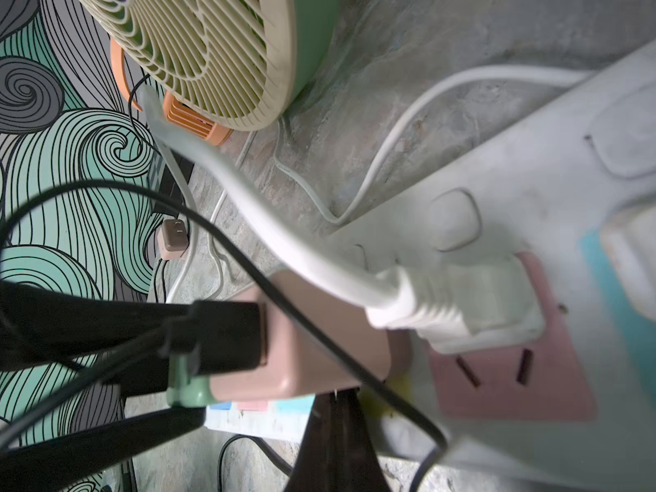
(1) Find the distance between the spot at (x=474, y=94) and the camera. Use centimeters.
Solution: 11.5 cm
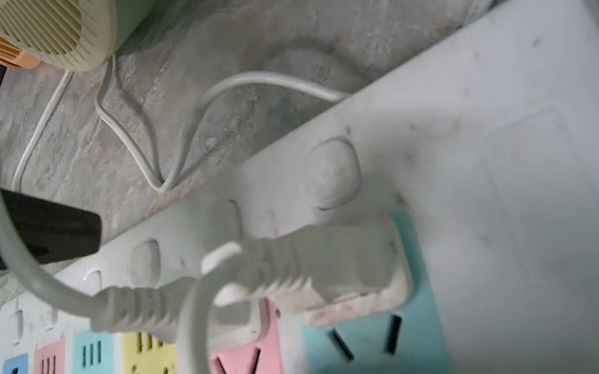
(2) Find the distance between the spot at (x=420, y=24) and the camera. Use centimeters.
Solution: 13.7 cm
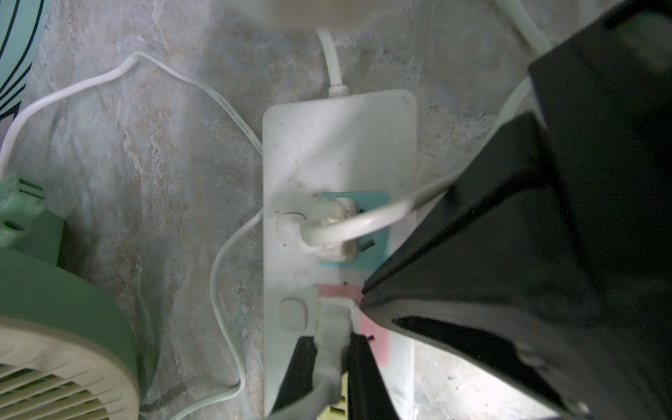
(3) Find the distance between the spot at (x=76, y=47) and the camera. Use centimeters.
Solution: 19.9 cm
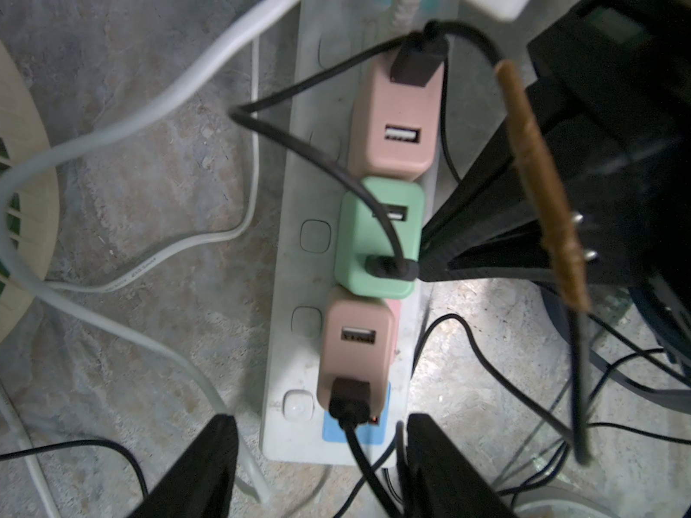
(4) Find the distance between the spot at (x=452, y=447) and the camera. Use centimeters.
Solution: 7.8 cm
